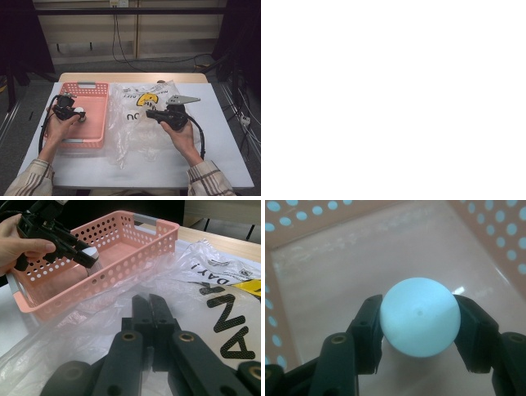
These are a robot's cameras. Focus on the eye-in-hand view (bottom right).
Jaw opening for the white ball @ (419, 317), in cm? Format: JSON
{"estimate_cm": 3.5}
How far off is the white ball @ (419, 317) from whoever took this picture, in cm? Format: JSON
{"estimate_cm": 7.5}
